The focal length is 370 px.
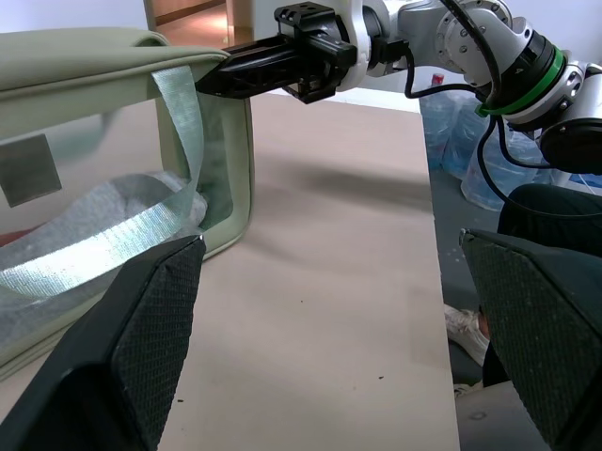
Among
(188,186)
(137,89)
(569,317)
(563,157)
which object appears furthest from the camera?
(563,157)

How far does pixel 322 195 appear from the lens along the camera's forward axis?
371mm

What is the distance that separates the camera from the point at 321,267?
29.1 cm

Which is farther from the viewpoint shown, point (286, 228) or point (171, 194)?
point (286, 228)

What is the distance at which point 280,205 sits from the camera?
0.354 metres

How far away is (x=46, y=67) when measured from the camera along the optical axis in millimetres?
166

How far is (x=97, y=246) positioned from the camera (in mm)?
216

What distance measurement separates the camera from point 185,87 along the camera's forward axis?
0.222 m

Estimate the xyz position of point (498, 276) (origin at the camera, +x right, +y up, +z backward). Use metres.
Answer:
(0.044, -0.012, -0.083)

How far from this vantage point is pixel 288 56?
25.1 centimetres

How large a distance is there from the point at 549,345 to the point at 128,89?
21.7cm

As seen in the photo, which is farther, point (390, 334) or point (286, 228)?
point (286, 228)

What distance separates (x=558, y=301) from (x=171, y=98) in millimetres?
214

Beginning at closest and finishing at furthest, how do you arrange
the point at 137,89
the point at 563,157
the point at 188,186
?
the point at 137,89
the point at 188,186
the point at 563,157

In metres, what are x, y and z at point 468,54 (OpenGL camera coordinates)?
(0.131, 0.134, -0.289)

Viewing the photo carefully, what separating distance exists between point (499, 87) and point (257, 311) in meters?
0.257

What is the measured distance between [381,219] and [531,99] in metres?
0.156

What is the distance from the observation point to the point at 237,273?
281 millimetres

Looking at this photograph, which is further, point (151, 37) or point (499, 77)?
point (499, 77)

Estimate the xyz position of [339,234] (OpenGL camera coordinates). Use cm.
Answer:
(3.2, -0.9, -32.4)

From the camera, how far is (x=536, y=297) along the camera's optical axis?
7.0 centimetres

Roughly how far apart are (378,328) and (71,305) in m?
0.193

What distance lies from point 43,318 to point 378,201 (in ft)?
0.943
